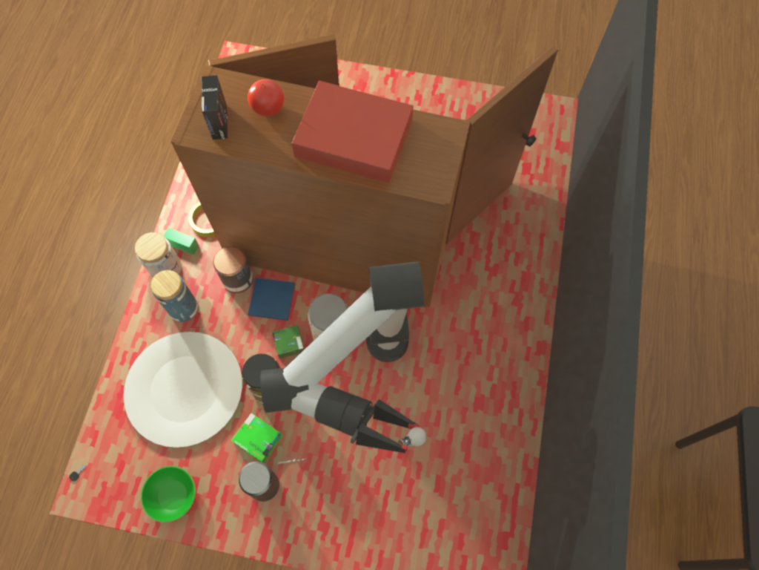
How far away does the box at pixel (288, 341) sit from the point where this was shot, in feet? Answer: 5.1 feet.
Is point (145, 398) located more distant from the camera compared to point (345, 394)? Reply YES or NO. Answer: YES.
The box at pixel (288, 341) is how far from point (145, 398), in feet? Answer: 1.1 feet.
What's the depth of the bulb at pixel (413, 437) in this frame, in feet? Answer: 3.7 feet.
